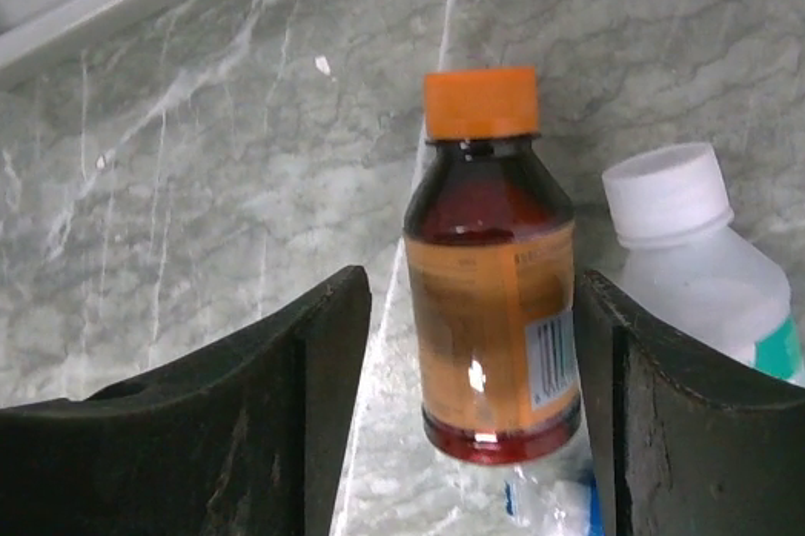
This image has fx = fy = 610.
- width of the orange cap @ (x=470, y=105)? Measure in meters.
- Maybe 0.016 meters.
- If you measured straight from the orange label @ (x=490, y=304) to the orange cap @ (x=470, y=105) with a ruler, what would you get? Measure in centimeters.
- Looks like 4.7 centimeters.
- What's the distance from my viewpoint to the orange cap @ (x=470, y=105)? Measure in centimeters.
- It's 14.3 centimeters away.
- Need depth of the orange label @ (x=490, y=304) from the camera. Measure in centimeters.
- Roughly 14.3 centimeters.
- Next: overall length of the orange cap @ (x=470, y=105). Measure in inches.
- 1.1 inches or so.
